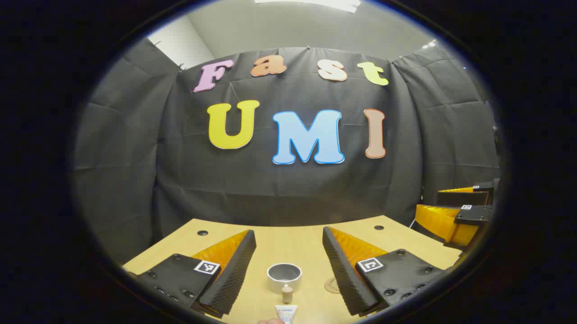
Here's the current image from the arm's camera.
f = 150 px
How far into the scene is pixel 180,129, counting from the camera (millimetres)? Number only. 618
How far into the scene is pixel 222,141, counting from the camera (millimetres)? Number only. 619
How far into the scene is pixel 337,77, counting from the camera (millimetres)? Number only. 597
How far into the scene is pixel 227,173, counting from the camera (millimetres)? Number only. 655
